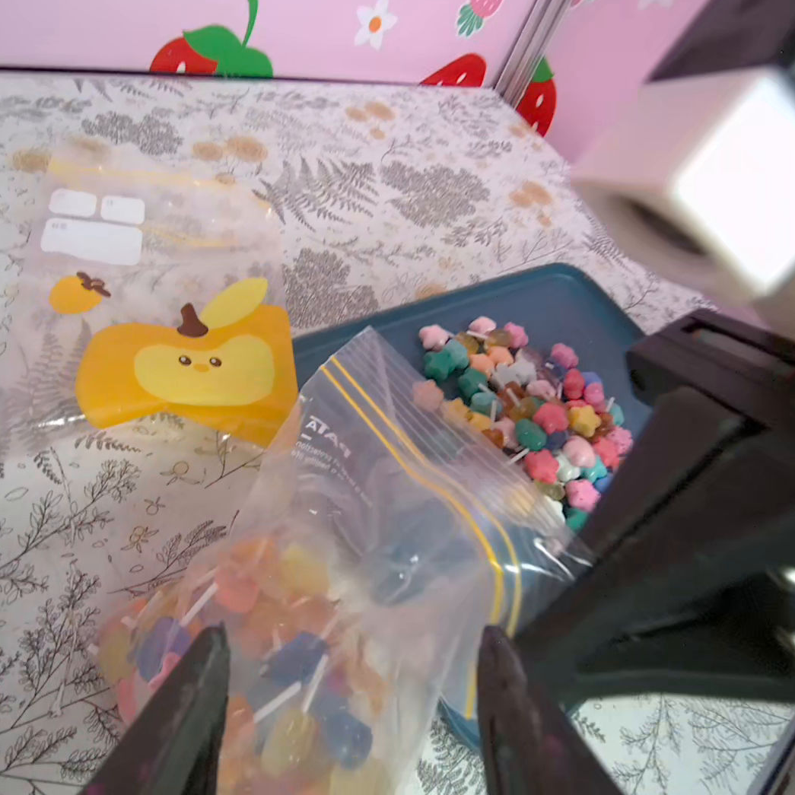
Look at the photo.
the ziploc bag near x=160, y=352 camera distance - 306 mm
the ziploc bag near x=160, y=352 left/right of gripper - left
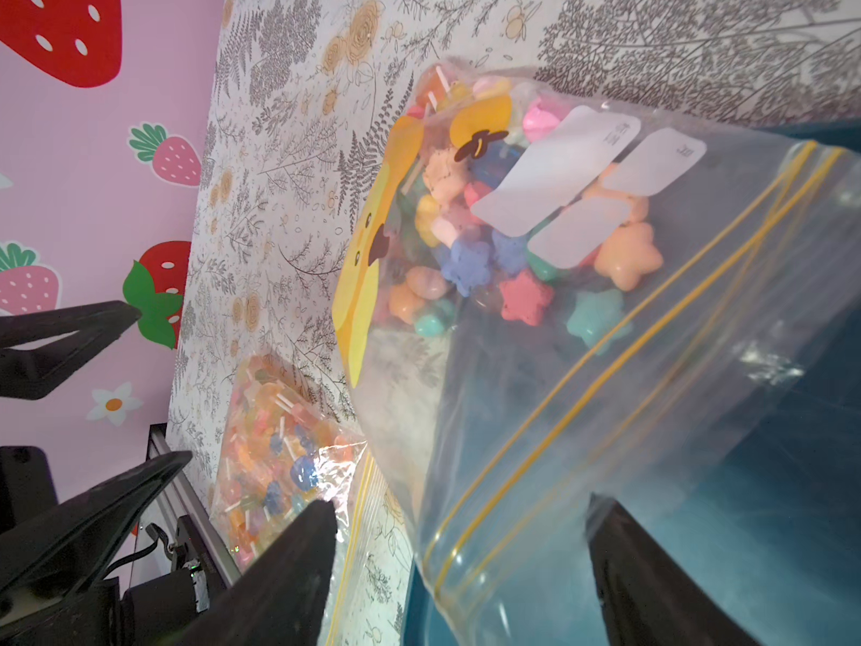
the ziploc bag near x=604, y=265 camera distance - 130 mm
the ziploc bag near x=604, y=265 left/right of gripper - right
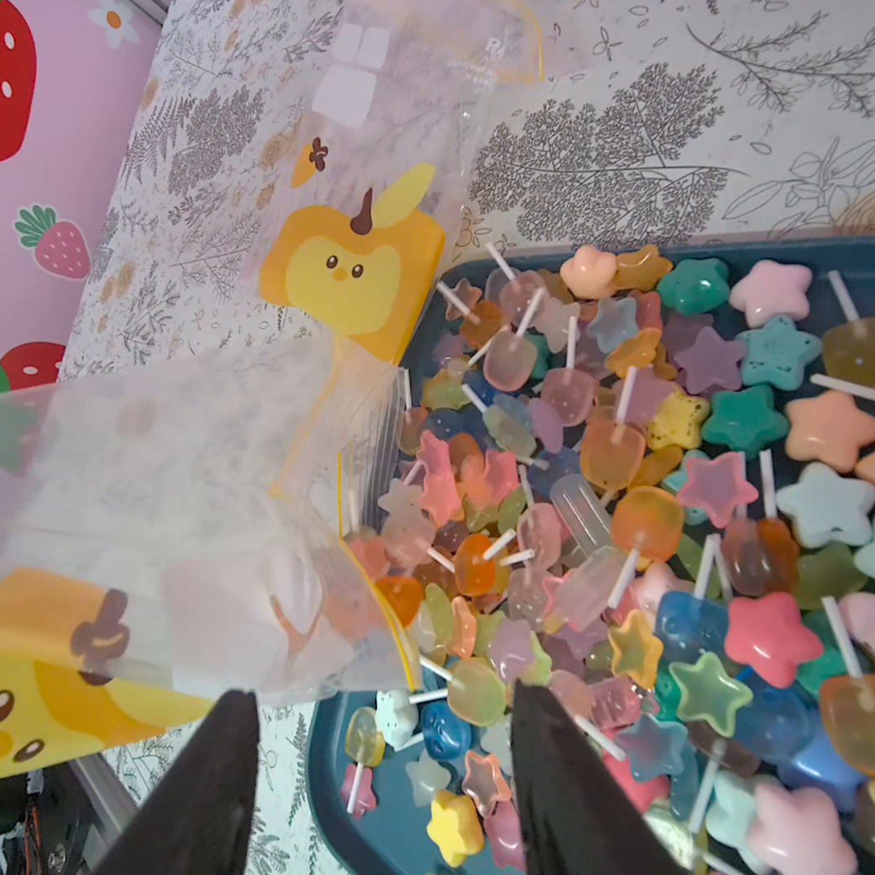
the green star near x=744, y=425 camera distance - 182 mm
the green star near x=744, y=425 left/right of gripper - right
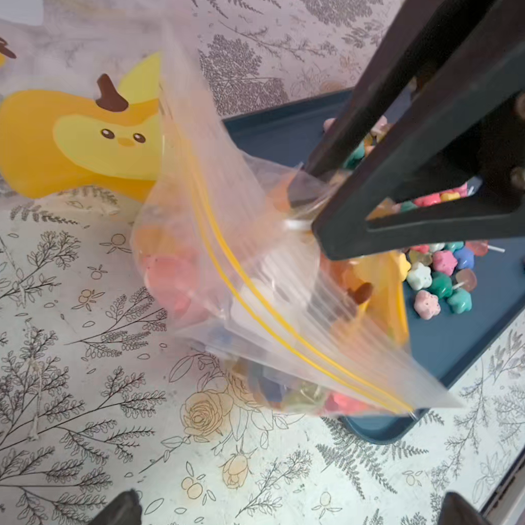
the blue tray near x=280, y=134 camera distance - 305 mm
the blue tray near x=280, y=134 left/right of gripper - left
